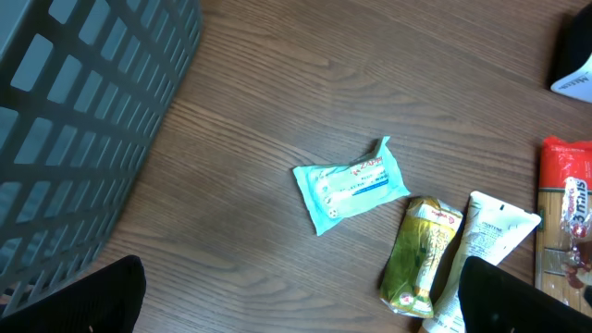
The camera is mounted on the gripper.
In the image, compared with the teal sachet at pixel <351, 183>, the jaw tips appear lower.
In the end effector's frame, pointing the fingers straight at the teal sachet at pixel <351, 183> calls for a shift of 0.063 m to the right and 0.098 m down.
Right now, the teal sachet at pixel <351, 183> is 0.261 m from the gripper tips.
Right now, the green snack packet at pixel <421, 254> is 0.293 m from the gripper tips.
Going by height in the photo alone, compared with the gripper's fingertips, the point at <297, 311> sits lower.
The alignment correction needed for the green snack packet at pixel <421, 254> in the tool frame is 0.142 m to the right and 0.168 m down.
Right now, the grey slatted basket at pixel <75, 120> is 0.174 m from the gripper tips.
